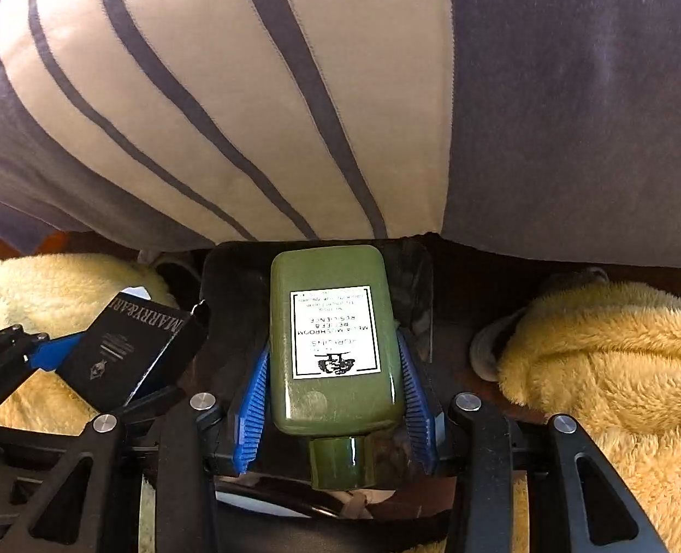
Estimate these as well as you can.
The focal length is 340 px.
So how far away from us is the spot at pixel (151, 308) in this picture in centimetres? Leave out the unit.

16.1

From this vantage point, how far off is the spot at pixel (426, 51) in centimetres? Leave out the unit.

6.8

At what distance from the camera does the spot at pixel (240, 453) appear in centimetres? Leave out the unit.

6.5

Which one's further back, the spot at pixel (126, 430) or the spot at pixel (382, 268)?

spot at pixel (382, 268)

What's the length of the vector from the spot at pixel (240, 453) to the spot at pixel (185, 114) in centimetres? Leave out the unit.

11.2

